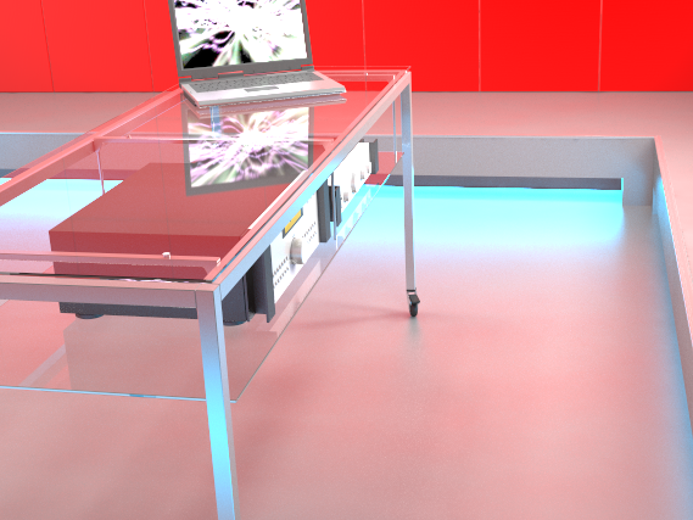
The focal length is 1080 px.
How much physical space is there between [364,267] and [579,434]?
3.90 ft

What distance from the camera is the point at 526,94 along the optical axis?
14.9 ft

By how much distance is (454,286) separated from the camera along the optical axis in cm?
319

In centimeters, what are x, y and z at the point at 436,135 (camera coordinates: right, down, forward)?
(33, -45, 393)

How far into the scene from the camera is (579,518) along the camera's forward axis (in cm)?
204

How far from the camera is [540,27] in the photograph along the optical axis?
14.7ft

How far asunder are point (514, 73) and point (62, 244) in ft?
10.9

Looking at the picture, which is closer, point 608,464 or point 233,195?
point 233,195

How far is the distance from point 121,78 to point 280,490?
3212 millimetres

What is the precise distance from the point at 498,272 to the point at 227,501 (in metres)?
1.93

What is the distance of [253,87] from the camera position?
2.50 m

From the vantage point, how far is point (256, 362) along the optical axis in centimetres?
163

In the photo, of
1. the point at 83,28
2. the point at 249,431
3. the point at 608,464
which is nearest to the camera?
the point at 608,464

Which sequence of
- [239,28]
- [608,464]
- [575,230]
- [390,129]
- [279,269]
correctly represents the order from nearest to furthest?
[279,269] < [608,464] < [239,28] < [575,230] < [390,129]

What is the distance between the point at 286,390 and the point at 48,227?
3.59ft

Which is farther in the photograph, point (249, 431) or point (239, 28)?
point (239, 28)

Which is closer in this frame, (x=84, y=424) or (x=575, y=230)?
(x=84, y=424)

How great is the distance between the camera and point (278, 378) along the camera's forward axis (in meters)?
2.67

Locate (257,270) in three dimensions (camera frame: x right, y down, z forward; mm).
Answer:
(-143, 18, 1743)

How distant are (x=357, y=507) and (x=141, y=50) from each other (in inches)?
129

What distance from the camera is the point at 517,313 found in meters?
2.98

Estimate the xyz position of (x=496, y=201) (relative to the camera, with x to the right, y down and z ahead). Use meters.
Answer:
(0.55, -0.22, 3.98)

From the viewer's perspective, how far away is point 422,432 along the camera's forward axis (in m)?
2.38
